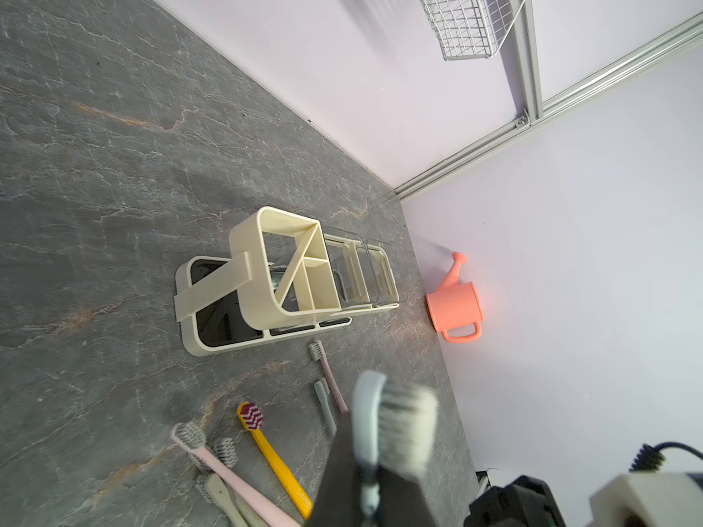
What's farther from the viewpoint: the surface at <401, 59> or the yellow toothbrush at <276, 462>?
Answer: surface at <401, 59>
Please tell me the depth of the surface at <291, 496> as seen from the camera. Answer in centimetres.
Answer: 27
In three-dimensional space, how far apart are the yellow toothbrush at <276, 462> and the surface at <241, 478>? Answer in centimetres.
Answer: 3
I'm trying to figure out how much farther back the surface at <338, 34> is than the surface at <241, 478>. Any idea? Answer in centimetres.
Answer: 22
